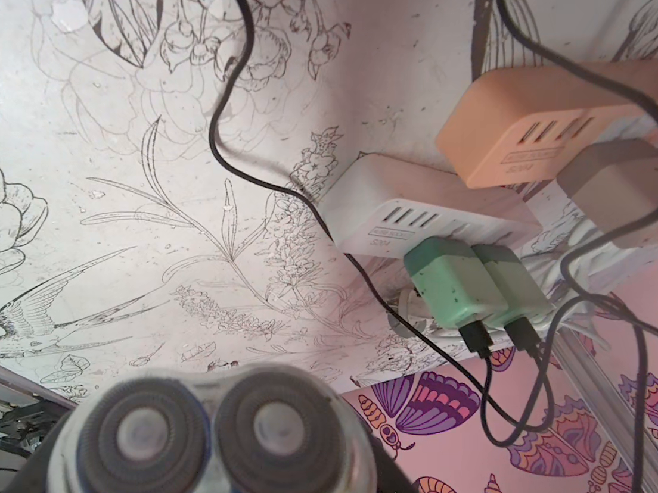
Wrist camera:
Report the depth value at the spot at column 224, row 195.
approximately 219 millimetres

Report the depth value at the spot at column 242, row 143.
approximately 193 millimetres

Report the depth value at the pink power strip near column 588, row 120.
approximately 233 millimetres

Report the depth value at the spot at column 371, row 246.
approximately 260 millimetres

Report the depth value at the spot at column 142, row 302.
approximately 279 millimetres

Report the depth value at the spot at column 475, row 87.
approximately 223 millimetres

